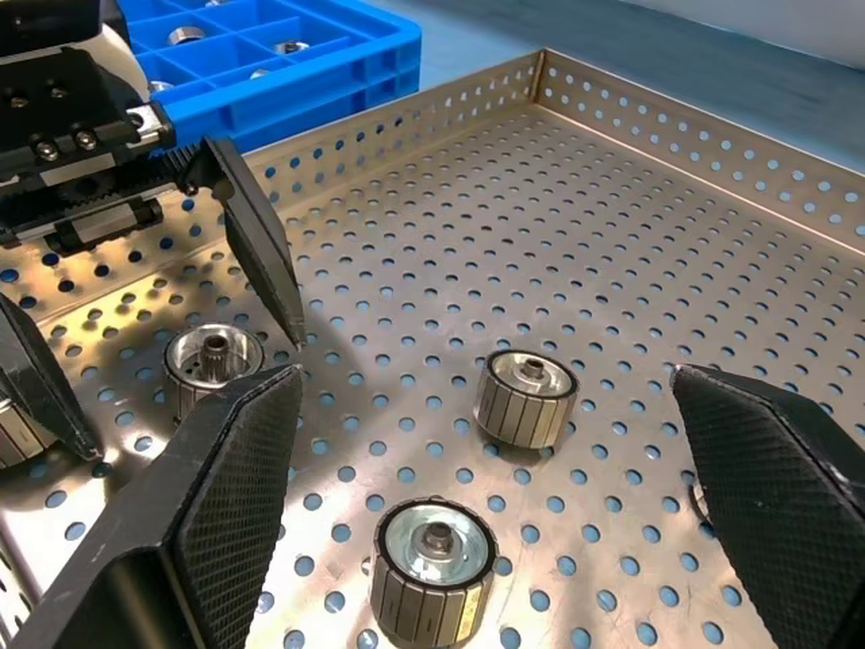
1. In this picture, how far from the camera is the perforated grey steel tray at (x=538, y=203)?
32.6 cm.
2. Check whether the width of the metal roller at (x=527, y=391) is under 2 cm.
No.
3. the depth at the metal roller at (x=527, y=391)?
19.5 cm.
